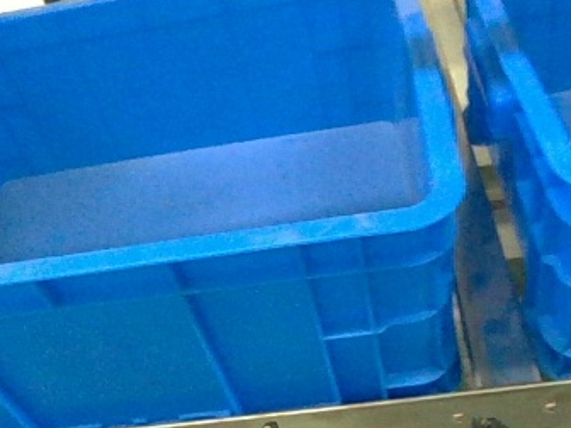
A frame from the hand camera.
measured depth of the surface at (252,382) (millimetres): 393
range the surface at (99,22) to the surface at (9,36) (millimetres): 77
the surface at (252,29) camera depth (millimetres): 580
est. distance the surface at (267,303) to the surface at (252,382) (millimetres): 74
